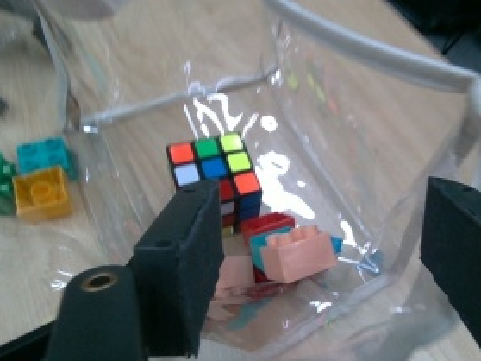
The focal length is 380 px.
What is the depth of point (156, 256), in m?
0.07
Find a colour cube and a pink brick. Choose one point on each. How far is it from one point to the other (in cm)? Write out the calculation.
Colour cube: at (211, 158), depth ≈ 26.5 cm
Pink brick: at (297, 254), depth ≈ 20.8 cm
Offset across the image ≈ 8.2 cm
Depth offset = 26.5 − 20.8 = 5.7 cm
Total distance = √(offset across the image² + depth offset²) = √(8.2² + 5.7²) = 10.0 cm
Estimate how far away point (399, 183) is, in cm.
35.6
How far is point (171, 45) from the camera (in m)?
0.40
